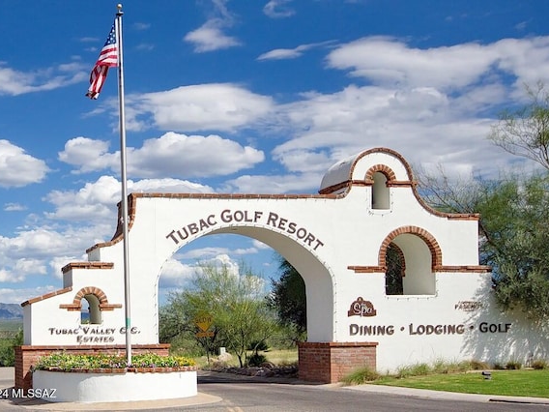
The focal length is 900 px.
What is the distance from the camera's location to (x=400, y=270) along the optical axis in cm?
3724

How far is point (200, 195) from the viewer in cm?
2894

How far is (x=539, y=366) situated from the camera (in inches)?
1221

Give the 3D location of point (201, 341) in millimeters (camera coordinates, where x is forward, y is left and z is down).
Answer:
(50532, 4108, 7647)

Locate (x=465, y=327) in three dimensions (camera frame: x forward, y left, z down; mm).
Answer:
(31013, -6611, 4201)

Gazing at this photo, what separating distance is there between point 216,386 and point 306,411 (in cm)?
970

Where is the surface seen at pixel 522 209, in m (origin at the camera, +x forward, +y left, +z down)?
(34.09, -9.44, 0.13)

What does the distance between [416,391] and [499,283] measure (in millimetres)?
7657

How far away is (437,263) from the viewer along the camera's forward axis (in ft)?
101

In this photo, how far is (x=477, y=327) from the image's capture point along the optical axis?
31.2m

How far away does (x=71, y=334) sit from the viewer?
27078mm

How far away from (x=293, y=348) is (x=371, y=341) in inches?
1057

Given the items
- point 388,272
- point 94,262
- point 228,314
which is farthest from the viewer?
point 228,314

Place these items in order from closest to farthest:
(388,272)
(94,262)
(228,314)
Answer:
(94,262)
(388,272)
(228,314)

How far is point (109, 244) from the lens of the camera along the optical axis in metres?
27.5

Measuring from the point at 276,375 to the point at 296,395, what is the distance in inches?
382

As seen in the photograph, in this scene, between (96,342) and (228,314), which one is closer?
(96,342)

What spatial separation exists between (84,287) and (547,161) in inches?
720

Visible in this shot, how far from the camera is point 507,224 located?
3434 cm

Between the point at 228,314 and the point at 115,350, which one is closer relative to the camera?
the point at 115,350

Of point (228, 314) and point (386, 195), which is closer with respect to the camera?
point (386, 195)

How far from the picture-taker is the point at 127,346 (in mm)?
23123

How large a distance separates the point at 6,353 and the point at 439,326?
31.9 meters
